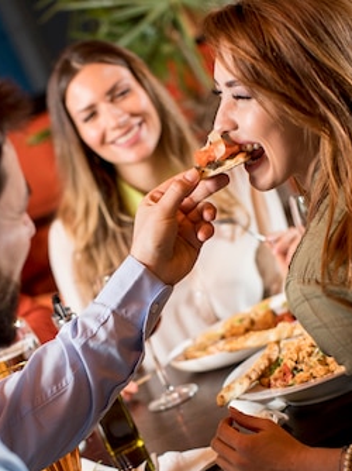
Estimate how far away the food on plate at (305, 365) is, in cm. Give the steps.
Opposite edges: (260, 384), (337, 362)
Actual span ≈ 16.0 cm
Span in pixels = √((337 − 260)² + (384 − 362)²) = 80 px
Focal length ≈ 920 px
Depth = focal length × actual span / span in pixels = 920 × 16.0 / 80 = 184.0 cm
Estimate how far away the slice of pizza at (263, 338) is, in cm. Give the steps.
Opposite edges: (214, 352), (300, 326)
Actual span ≈ 20.3 cm
Span in pixels = √((300 − 214)² + (352 − 326)²) = 90 px
Depth = focal length × actual span / span in pixels = 920 × 20.3 / 90 = 207.5 cm
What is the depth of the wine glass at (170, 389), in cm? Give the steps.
Opposite edges: (150, 340), (150, 411)
Actual span ≈ 15.9 cm
Span in pixels = 411 − 340 = 71 px
Depth = focal length × actual span / span in pixels = 920 × 15.9 / 71 = 206.0 cm
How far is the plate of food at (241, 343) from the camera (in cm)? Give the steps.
Opposite edges: (175, 368), (289, 310)
Actual span ≈ 30.8 cm
Span in pixels = √((289 − 175)² + (368 − 310)²) = 128 px
Depth = focal length × actual span / span in pixels = 920 × 30.8 / 128 = 221.4 cm
